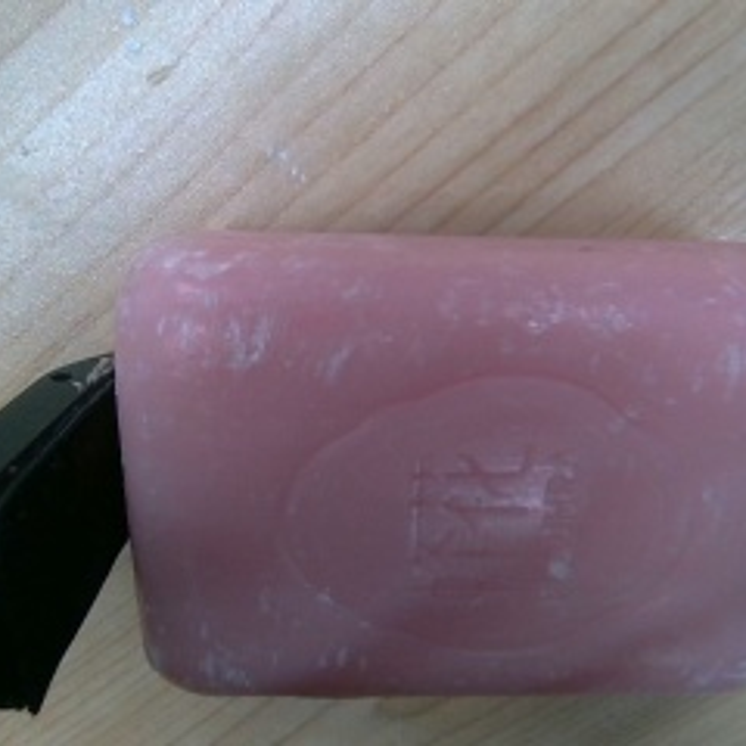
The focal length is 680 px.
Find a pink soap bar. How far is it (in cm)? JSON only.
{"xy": [483, 442], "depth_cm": 6.3}
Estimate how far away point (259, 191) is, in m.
0.087
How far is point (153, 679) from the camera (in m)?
0.109
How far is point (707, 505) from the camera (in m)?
0.066
